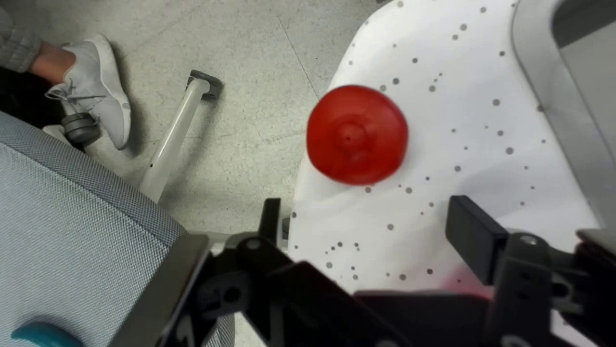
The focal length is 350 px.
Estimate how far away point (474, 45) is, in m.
0.156
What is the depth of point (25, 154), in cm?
31.2
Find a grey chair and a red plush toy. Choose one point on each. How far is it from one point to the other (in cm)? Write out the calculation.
Grey chair: pixel (96, 231), depth ≈ 30.7 cm
Red plush toy: pixel (357, 135), depth ≈ 14.0 cm
Difference in the image plane ≈ 21.3 cm
Depth difference = 30.7 − 14.0 = 16.7 cm
Distance = √(difference in the image plane² + depth difference²) = √(21.3² + 16.7²) = 27.1 cm
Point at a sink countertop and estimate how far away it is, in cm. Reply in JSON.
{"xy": [409, 62], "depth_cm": 16.2}
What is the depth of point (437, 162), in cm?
16.6
